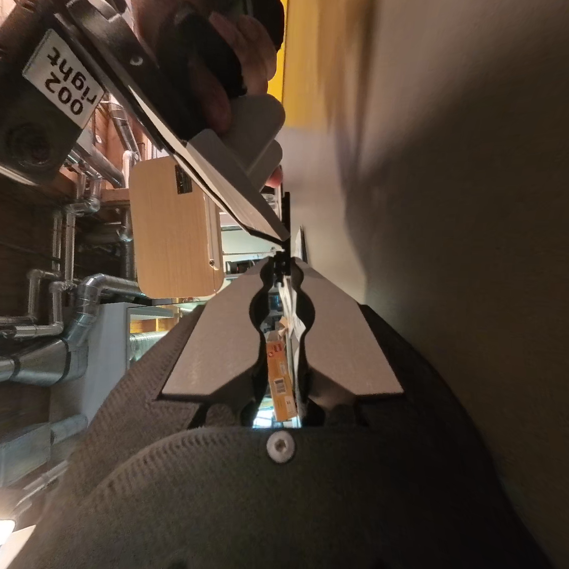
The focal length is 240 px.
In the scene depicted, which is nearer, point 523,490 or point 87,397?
point 523,490

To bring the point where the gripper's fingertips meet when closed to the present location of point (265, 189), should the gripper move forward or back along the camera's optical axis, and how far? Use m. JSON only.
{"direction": "forward", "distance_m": 0.457}

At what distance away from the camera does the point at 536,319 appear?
0.144 feet

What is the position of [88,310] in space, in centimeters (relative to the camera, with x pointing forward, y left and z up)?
(251.9, 207.2, -27.1)

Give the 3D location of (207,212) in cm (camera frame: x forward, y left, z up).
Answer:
(53.4, 17.3, 16.1)

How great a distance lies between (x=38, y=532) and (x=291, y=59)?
39.3 cm

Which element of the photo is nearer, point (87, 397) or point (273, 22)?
point (273, 22)

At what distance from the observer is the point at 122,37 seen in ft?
0.327

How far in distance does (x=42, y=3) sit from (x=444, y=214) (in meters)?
0.217

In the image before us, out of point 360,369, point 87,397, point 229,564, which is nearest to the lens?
point 229,564

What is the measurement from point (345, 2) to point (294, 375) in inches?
19.40

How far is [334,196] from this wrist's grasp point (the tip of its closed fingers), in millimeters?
53

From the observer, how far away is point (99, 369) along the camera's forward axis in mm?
2644

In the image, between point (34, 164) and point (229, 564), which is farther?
point (34, 164)

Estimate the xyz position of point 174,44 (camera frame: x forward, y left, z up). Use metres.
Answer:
(0.104, 0.048, 0.105)

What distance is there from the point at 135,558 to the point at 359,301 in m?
0.115

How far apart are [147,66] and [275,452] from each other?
14.9 centimetres

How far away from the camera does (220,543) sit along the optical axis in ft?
0.127

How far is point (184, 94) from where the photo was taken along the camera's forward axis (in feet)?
0.373

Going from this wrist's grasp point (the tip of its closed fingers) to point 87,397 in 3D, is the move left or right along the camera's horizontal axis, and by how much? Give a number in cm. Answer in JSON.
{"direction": "left", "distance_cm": 213.2}

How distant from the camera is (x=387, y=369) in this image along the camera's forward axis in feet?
0.233

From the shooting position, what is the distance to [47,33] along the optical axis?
125 millimetres

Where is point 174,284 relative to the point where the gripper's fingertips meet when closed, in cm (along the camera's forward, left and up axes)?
(43.5, 27.2, -1.5)

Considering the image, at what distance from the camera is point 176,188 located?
0.572 meters

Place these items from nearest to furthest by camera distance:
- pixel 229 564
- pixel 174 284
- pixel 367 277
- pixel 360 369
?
pixel 229 564, pixel 360 369, pixel 367 277, pixel 174 284

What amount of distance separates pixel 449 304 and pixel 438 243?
0.017 m

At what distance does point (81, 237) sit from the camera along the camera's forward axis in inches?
121.13
